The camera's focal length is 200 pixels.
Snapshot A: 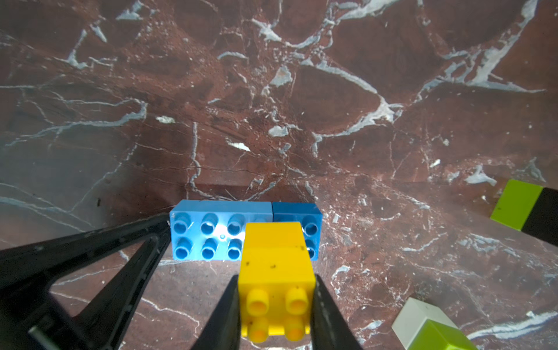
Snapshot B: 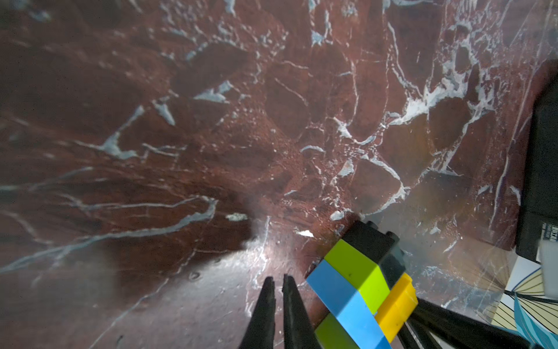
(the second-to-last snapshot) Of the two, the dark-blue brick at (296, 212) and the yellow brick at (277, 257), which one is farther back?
the dark-blue brick

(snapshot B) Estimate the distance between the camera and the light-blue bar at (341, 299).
approximately 119 mm

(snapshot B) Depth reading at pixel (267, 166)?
approximately 105 mm

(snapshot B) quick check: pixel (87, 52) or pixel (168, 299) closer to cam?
pixel (87, 52)

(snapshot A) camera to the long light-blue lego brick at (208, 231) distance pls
approximately 122 mm

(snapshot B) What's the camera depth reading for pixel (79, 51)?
approximately 64 mm

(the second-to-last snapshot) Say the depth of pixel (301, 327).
approximately 82 mm

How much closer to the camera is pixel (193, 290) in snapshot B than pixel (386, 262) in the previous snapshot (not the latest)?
60 mm

